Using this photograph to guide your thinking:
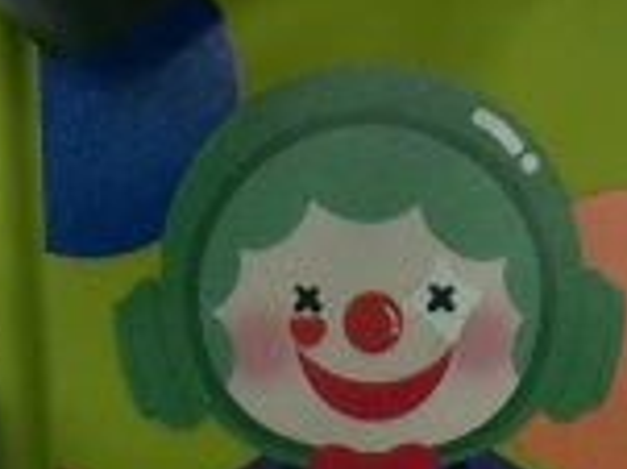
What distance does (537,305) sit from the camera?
8.0 cm

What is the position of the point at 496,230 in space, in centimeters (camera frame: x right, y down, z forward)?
(1.6, 0.0, 7.9)

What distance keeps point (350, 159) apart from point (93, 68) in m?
0.02

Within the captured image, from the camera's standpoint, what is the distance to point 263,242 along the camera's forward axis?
0.258 ft

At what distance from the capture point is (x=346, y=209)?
79mm

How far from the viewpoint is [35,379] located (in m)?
0.08

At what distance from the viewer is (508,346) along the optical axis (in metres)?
0.08

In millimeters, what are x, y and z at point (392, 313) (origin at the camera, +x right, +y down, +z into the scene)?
(7, 7, 79)

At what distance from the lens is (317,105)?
3.08 inches

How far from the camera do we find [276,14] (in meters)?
0.08

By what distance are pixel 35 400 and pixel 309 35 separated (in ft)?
0.13

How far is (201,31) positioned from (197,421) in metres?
0.03

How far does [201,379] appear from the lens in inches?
3.11

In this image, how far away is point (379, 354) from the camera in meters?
0.08

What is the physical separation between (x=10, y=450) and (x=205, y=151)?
31 millimetres

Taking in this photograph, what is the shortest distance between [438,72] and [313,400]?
3.0 centimetres

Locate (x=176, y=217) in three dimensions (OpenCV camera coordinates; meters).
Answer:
(-0.012, -0.001, 0.078)
